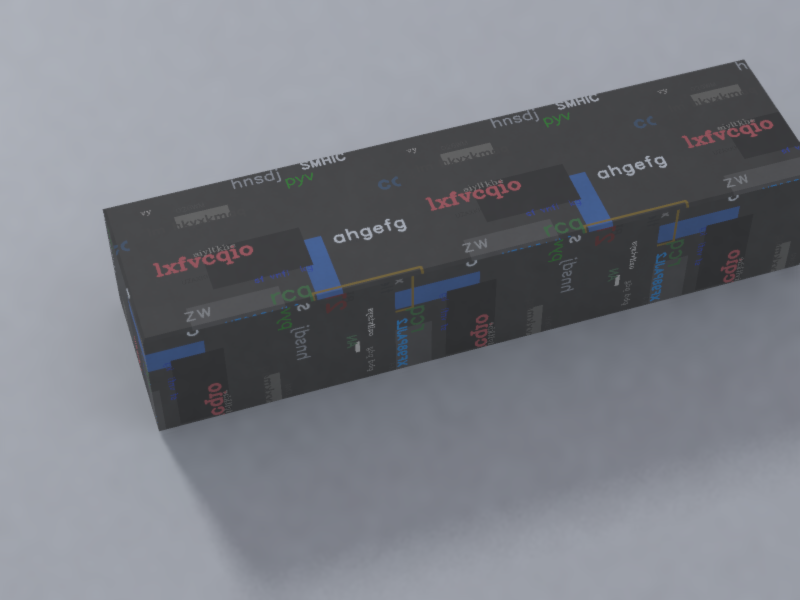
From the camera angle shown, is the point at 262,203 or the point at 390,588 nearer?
the point at 390,588

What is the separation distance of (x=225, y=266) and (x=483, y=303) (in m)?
0.067

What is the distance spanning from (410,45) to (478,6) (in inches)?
1.11

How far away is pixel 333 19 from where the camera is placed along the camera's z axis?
22.11 inches

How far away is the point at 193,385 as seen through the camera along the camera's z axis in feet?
1.470

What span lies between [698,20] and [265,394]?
197 mm

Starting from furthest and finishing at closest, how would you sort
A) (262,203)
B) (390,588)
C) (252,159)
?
1. (252,159)
2. (262,203)
3. (390,588)

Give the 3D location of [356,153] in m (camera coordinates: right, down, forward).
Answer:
(-0.011, -0.038, 0.471)

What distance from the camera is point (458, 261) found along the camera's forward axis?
44.6 cm

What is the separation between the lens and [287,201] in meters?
0.459

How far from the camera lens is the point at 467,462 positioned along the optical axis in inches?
17.76

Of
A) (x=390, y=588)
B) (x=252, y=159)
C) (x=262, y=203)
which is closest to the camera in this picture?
(x=390, y=588)

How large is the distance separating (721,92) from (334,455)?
0.473ft

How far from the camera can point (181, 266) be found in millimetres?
445

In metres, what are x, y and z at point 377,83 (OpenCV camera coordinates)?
(-0.007, -0.065, 0.542)

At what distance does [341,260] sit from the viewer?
44.6 cm

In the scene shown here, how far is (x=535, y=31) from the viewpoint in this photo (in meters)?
0.557

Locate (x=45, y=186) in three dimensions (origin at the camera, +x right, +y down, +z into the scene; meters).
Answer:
(-0.102, -0.033, 0.515)

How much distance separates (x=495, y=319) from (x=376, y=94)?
103 millimetres

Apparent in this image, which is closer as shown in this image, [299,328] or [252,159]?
[299,328]

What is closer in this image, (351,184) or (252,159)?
(351,184)

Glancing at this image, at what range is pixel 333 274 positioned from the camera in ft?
1.454

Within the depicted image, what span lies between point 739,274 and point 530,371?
0.066m
